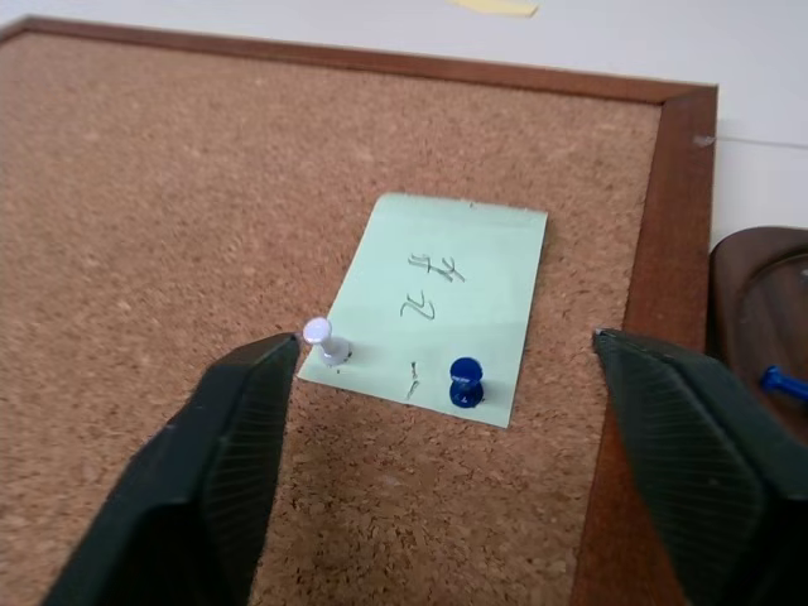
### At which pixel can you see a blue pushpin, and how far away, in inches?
x=466, y=383, 4 in

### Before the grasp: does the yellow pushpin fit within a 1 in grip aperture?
Not in view

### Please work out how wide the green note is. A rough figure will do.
2 in

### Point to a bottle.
Not in frame

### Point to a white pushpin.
x=321, y=338

